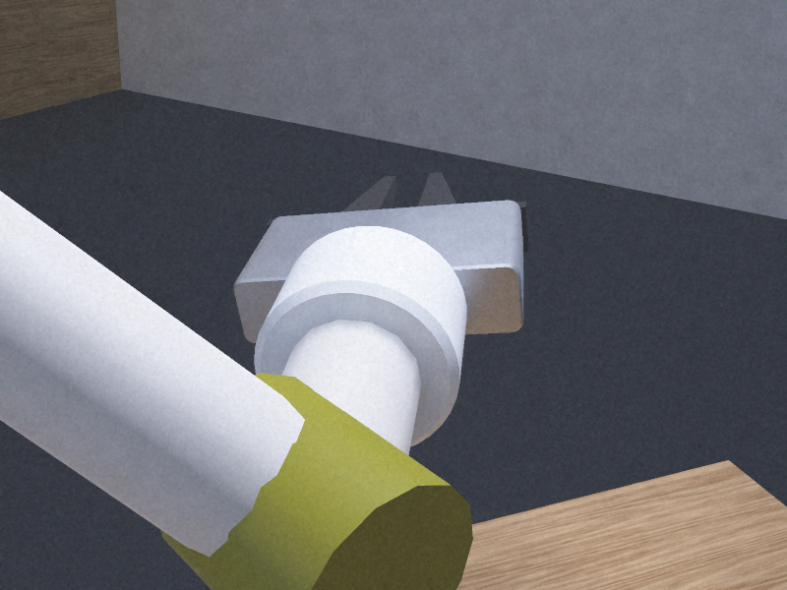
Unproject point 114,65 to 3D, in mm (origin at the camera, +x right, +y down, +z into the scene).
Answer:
(-1311, -1080, 4176)

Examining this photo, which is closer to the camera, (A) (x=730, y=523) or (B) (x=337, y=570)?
(B) (x=337, y=570)

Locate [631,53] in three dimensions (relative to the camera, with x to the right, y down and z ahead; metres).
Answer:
(0.848, -0.862, 3.172)

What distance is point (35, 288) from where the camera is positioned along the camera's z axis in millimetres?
205

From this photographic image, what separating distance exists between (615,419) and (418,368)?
169.4 centimetres

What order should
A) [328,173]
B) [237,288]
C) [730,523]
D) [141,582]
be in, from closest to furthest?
[237,288], [730,523], [141,582], [328,173]

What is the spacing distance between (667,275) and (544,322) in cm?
54.4

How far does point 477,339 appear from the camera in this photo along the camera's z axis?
218.9cm

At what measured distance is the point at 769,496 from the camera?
602mm

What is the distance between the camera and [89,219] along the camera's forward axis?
273.7 cm

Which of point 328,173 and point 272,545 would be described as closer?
point 272,545

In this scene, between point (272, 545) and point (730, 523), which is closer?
point (272, 545)

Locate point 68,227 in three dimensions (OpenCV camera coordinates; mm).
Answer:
(-977, -202, 2670)

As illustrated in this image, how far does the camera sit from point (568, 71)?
10.803 ft

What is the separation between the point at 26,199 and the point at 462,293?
9.271 ft

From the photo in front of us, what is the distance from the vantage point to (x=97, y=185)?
118.93 inches

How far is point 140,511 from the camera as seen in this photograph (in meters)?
0.219

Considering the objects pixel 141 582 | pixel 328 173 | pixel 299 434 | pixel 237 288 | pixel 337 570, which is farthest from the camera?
pixel 328 173

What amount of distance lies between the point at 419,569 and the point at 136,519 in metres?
1.412

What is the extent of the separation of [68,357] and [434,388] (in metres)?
0.128

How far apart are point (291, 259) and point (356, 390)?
4.45 inches

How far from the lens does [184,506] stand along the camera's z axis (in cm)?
21.1

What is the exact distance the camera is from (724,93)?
10.119 feet
